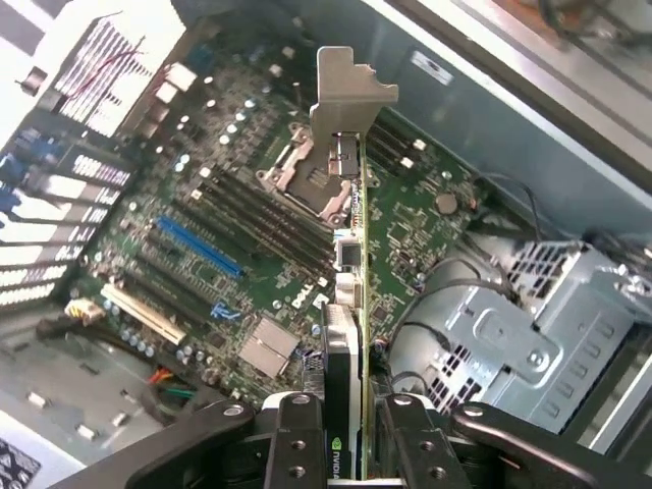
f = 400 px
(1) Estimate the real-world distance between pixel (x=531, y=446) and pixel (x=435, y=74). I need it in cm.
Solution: 25.5 cm
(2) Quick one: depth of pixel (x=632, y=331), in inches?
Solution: 12.4 in
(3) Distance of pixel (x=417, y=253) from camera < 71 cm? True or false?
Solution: true
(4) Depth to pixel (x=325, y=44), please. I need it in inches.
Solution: 13.7 in
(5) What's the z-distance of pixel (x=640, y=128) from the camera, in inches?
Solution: 16.0 in
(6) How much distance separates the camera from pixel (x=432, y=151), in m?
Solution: 0.384 m
